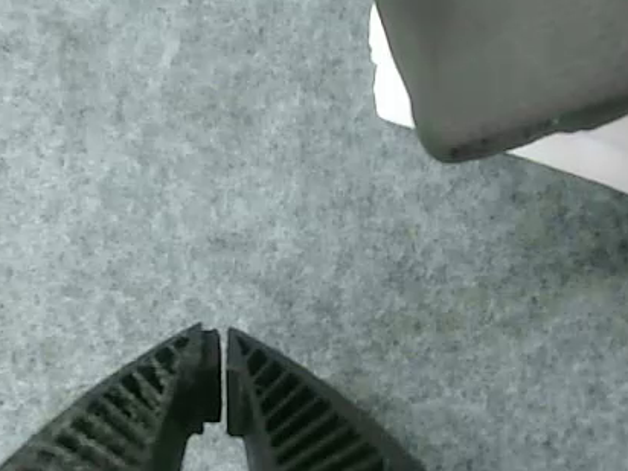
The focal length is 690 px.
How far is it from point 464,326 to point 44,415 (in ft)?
0.27

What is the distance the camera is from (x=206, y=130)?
13.7 cm

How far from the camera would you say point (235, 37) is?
0.14 metres

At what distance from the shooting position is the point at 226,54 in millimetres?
138

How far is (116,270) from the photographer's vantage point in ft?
0.45

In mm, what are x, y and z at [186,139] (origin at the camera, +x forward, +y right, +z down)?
(137, -25, -19)

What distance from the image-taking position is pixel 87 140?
0.14 m

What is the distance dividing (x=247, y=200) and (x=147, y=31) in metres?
0.04

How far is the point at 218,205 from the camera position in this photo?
0.444 ft

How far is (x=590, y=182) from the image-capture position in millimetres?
132

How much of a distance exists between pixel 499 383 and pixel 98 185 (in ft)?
0.28

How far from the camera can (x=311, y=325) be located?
0.13 meters

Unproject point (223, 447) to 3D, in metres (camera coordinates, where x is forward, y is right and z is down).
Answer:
(0.131, -0.017, 0.041)

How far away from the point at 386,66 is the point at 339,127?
0.01 m

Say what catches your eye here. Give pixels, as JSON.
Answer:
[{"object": "olive shirt", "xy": [546, 5]}]
